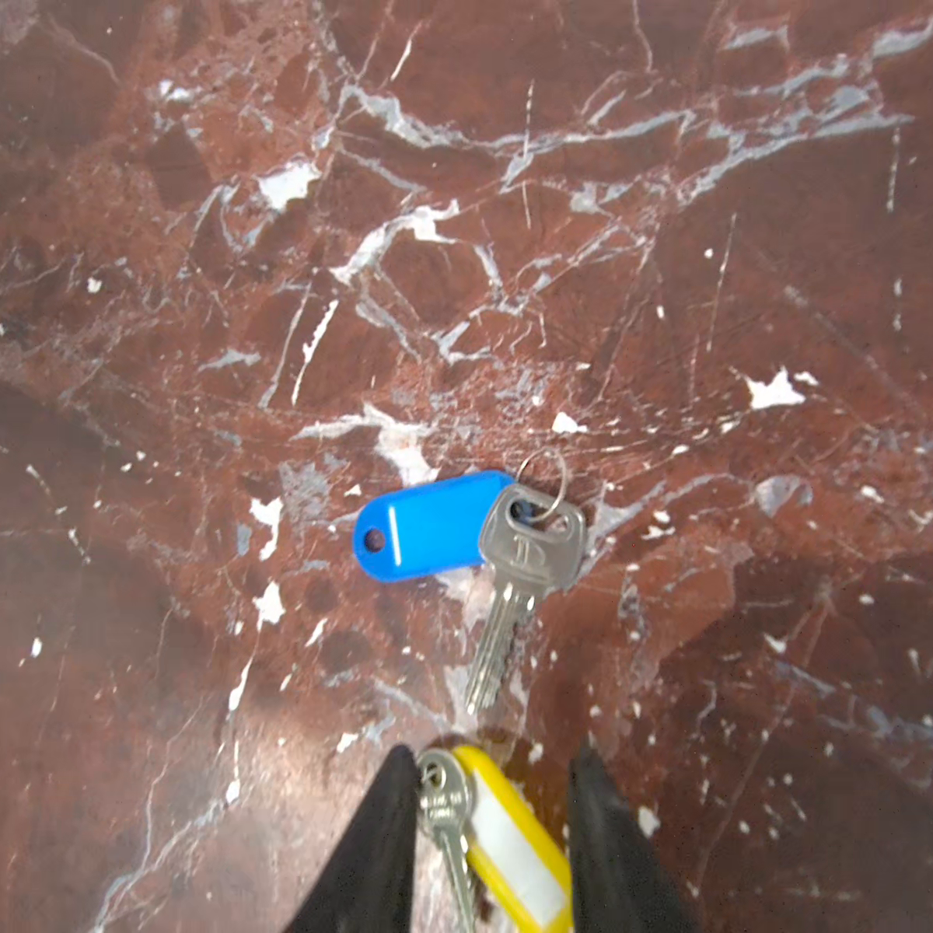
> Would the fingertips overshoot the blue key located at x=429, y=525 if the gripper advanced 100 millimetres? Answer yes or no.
yes
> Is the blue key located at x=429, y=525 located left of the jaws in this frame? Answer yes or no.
yes
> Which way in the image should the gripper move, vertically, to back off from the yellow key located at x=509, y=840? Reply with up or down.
up
